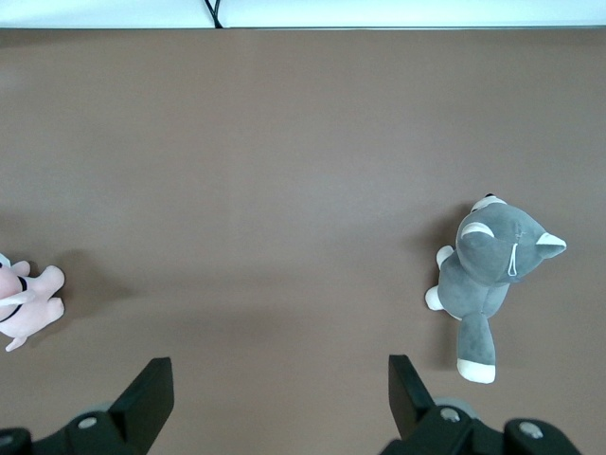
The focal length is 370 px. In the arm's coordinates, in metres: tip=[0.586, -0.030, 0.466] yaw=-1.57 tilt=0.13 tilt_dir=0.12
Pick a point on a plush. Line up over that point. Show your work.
Plush: pixel (502, 245)
Going straight down, the gripper lands at: (301, 267)
Offset right in the image ≈ 0.270 m
Offset up in the image ≈ 0.038 m
Image right, in the arm's axes = (cos(yaw), sin(yaw)) = (cos(-1.57), sin(-1.57)) = (0.001, -1.000)
Image up, in the arm's axes = (-sin(yaw), cos(yaw)) = (1.000, 0.001)
Move = offset right × image right + offset up × image up = 0.270 × (0.001, -1.000) + 0.038 × (1.000, 0.001) = (0.038, -0.270) m
New position = tip + move = (0.586, -0.030) + (0.038, -0.270) = (0.624, -0.300) m
Length of the move = √(0.038² + (-0.270)²) = 0.273 m
Lined up already (within 0.02 m)? 0.273 ≥ 0.02, so no
